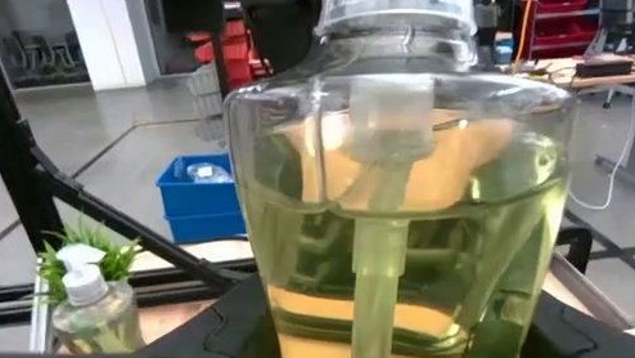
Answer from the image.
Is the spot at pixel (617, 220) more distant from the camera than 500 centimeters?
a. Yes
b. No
b. No
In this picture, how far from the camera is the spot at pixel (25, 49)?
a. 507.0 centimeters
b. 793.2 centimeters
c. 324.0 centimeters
a. 507.0 centimeters
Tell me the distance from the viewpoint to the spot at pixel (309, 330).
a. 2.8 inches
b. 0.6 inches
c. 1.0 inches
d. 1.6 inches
a. 2.8 inches
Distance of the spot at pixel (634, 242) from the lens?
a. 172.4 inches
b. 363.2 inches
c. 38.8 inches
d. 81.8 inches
d. 81.8 inches
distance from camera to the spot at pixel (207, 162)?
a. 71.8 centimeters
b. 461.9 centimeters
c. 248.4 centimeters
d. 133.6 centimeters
c. 248.4 centimeters
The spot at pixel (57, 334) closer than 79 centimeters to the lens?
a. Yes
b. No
a. Yes
